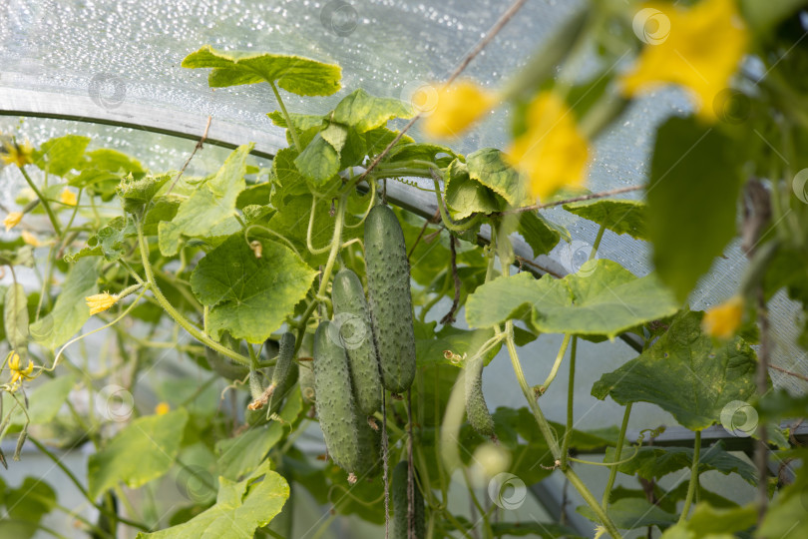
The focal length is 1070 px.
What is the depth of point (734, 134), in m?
0.43
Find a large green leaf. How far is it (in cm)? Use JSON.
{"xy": [574, 301], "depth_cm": 68.7}
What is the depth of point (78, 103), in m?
0.92
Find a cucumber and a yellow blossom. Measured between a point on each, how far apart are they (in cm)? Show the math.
Cucumber: pixel (389, 297), depth ≈ 70.7 cm
Yellow blossom: pixel (550, 148), depth ≈ 41.0 cm
Gap in the image plane ≈ 9.3 cm
Depth gap = 70.7 - 41.0 = 29.7 cm
Total distance = √(gap in the image plane² + depth gap²) = √(9.3² + 29.7²) = 31.1 cm
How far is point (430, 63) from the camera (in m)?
0.79
